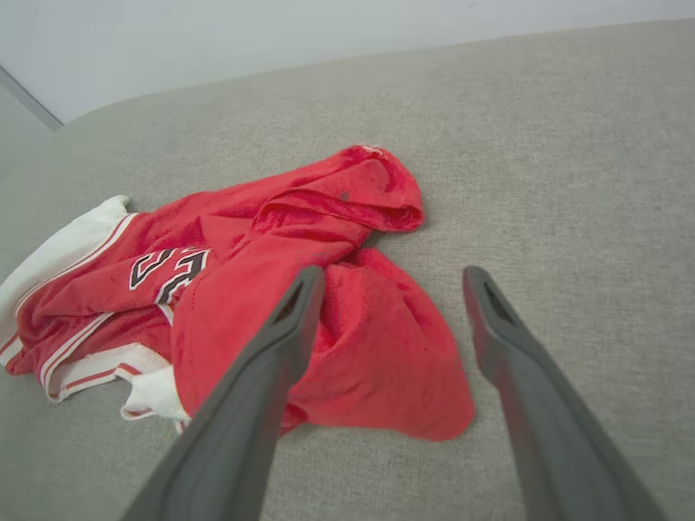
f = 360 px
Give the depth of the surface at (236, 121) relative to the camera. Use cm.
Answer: 39.6 cm
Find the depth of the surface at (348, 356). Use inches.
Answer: 5.3 in
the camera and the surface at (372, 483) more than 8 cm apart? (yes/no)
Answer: yes
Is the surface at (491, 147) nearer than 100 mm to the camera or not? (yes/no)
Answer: no
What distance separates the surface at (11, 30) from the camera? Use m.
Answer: 0.745 m
